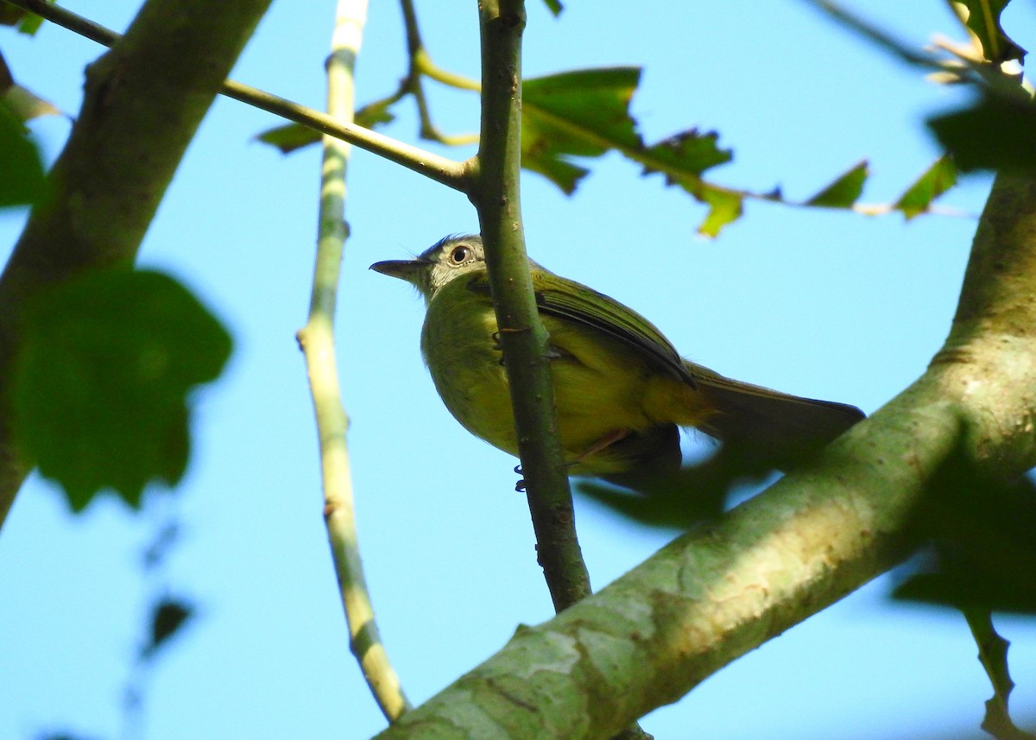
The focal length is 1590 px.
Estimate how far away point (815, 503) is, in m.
0.243
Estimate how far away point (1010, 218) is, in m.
0.287
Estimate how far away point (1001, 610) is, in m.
0.174
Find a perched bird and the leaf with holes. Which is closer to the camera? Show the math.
Perched bird: pixel (595, 376), depth: about 40.6 cm
Leaf with holes: pixel (576, 120), depth: about 45.6 cm
Depths: 40.6 < 45.6
Closer to the camera: perched bird
